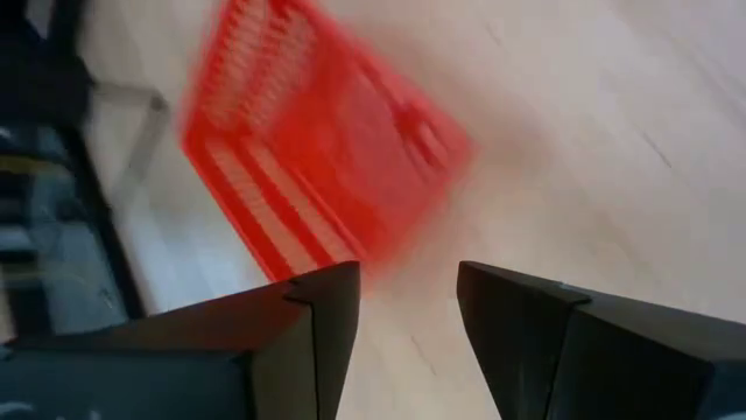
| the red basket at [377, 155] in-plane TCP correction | 1 cm to the left; 1 cm up |
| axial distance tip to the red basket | 14 cm |
